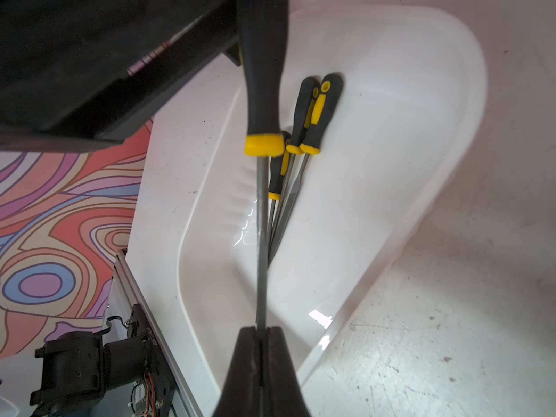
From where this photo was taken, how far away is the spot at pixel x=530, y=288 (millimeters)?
That's 123 mm.
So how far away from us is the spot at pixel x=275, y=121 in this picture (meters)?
Somewhere near 0.074 m.
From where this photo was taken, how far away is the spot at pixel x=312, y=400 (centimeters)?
It's 19.0 cm away.
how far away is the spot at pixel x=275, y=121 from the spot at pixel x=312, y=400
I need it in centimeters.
Around 20.8 cm.
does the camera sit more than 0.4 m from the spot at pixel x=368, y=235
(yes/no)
No
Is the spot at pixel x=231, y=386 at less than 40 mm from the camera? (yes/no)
No
